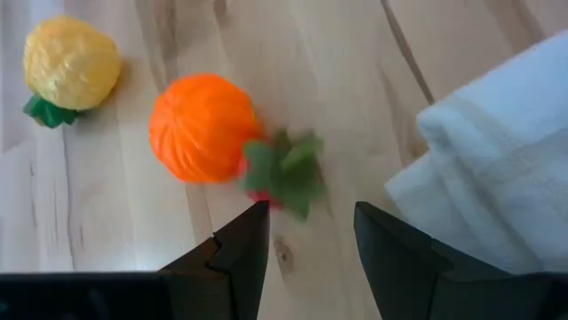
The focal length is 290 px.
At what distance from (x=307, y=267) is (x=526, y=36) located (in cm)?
12.8

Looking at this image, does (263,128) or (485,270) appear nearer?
(485,270)

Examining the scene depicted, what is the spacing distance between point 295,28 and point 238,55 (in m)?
0.036

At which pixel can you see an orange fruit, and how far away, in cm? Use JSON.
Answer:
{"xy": [200, 127], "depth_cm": 12.0}

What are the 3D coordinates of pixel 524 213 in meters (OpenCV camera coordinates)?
(0.059, 0.013, 0.070)

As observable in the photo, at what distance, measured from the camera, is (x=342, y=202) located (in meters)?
0.127

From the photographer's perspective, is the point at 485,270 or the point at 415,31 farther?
the point at 415,31

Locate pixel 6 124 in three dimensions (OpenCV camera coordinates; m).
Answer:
(-0.239, -0.033, 0.244)

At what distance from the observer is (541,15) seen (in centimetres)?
11.0

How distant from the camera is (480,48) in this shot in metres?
0.116

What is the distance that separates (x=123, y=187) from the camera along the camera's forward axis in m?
0.179

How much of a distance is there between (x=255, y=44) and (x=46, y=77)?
12.3 cm

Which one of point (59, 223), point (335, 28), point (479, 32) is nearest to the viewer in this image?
point (479, 32)

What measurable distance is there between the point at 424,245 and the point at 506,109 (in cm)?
4.2

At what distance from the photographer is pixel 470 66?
11.6 cm

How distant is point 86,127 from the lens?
0.665 ft

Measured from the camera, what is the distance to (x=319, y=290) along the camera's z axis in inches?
4.91

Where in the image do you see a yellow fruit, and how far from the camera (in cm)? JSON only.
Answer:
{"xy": [71, 62], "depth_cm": 16.2}

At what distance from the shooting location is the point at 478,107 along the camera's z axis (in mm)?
78
